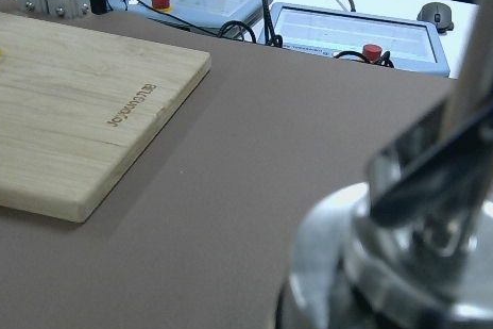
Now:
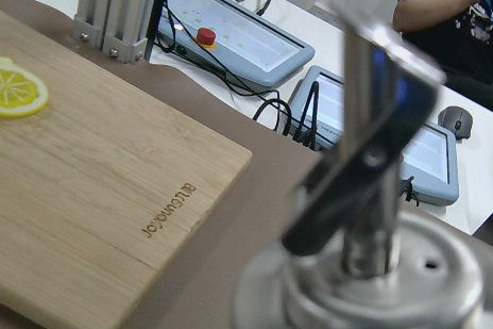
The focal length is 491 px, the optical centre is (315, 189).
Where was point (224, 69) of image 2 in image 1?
[187, 25]
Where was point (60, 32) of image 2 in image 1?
[8, 9]
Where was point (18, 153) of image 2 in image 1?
out of view
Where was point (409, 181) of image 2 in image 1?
[386, 59]
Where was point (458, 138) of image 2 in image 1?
[440, 30]
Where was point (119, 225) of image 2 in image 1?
[84, 122]
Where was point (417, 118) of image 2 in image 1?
moved
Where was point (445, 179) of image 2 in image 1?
[432, 60]
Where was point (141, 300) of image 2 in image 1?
[121, 178]
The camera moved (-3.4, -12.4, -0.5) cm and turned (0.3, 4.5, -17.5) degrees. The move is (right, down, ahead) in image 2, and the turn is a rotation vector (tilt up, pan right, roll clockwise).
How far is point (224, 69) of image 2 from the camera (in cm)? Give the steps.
In image 1: (187, 25)
Lens distortion: small
With the camera's turn undone = (187, 25) rotated by (-0.3, -4.5, 17.5) degrees = (202, -13)
Disparity in y = -13 - 69 = -82 px
Pixels from centre = -13 - 189 = -202 px
Depth = (focal length * move down - pixels from centre * move ahead) / disparity = (491 * (-12.4) - (-202) * (-0.5)) / (-82) = (-6088.4 - 101) / (-82) = -6189.4 / (-82) = 75.5 cm
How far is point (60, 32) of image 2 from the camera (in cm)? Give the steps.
In image 1: (8, 9)
Lens distortion: small
With the camera's turn undone = (8, 9) rotated by (-0.3, -4.5, 17.5) degrees = (26, -91)
Disparity in y = -91 - 32 = -123 px
Pixels from centre = -91 - 189 = -280 px
Depth = (focal length * move down - pixels from centre * move ahead) / disparity = (491 * (-12.4) - (-280) * (-0.5)) / (-123) = (-6088.4 - 140) / (-123) = -6228.4 / (-123) = 50.6 cm
